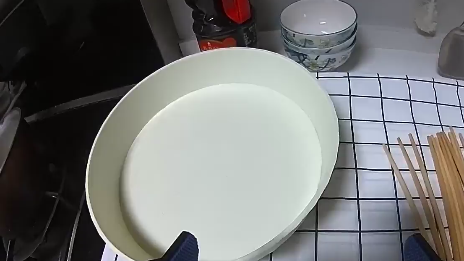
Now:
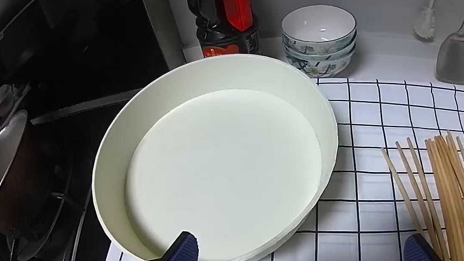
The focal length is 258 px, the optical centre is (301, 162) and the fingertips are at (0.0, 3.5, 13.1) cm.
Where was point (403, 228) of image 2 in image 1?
[405, 227]
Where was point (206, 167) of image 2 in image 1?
[202, 165]
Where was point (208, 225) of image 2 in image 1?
[205, 226]
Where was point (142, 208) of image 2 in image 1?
[137, 208]
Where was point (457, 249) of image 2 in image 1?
[460, 248]
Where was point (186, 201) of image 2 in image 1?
[182, 201]
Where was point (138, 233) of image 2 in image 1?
[133, 233]
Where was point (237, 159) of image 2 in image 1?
[234, 156]
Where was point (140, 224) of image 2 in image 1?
[135, 224]
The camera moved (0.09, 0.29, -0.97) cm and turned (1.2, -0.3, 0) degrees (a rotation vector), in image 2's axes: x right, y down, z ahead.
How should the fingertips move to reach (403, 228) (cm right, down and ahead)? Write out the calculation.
In image 1: (405, 227)
Lens distortion: too large to triangulate
Depth: about 27.7 cm
Right of the camera: about 11.8 cm
Down from the camera: about 7.7 cm
From the fingertips = (right, down, depth) - fingertips = (11.8, 7.7, 27.7) - (0.0, 3.5, 13.1) = (11.8, 4.2, 14.6) cm
Would the fingertips close on that exact spot? no
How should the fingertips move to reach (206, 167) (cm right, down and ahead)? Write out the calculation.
In image 1: (202, 165)
Lens distortion: small
Corrected for the turn = (202, 165) rotated by (-1.2, 0.3, 0) degrees = (204, 170)
Disparity in y = 170 - 167 = 3 px, too small to triangulate
Depth: about 29.8 cm
Right of the camera: about -11.5 cm
Down from the camera: about 0.6 cm
From the fingertips = (right, down, depth) - fingertips = (-11.5, 0.6, 29.8) - (0.0, 3.5, 13.1) = (-11.5, -2.9, 16.7) cm
Would the fingertips close on that exact spot? no
